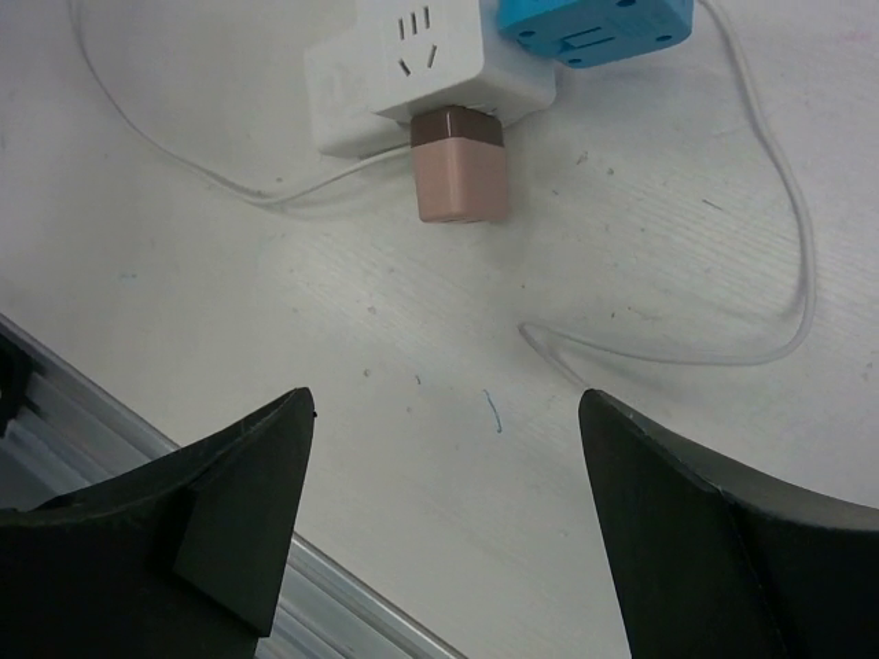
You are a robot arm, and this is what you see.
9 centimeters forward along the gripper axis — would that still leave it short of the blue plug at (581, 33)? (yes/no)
Yes.
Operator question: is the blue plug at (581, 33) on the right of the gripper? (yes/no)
Yes.
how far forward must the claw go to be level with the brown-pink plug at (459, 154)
The axial distance from the jaws to the brown-pink plug at (459, 154) is 11.4 centimeters.
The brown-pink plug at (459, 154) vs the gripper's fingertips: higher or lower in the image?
The brown-pink plug at (459, 154) is higher in the image.
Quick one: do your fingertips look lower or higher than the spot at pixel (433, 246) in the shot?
The fingertips are lower in the shot.
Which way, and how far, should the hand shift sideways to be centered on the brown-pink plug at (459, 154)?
Compared with the fingertips, the brown-pink plug at (459, 154) sits off to the side by 0.5 centimeters right.
